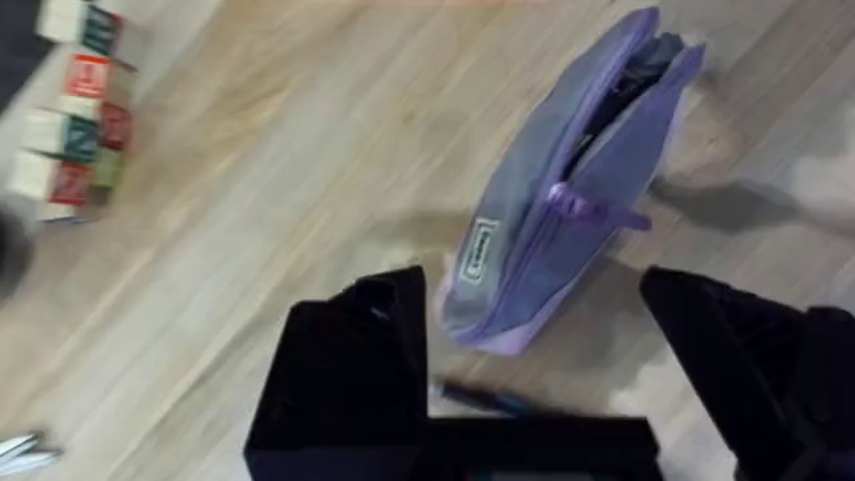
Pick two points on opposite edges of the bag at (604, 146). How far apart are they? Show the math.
Real size ~ 21.7 cm
Opposite edges: (476, 347), (676, 36)
Size in the image = sqrt((676 - 476)**2 + (347 - 36)**2) = 370 px
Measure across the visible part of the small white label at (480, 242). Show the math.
Real size ~ 3.8 cm
Opposite edges: (469, 281), (488, 219)
Size in the image = sqrt((488 - 469)**2 + (281 - 219)**2) = 65 px
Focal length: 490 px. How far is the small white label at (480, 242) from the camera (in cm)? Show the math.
Distance = focal length * real size / size in the image = 490 * 3.8 / 65 = 28.6 cm
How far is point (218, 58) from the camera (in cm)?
37.9
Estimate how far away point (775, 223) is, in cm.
32.3
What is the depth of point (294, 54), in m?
0.371
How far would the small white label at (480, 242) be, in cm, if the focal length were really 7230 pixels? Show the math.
Distance = focal length * real size / size in the image = 7230 * 3.8 / 65 = 422.7 cm
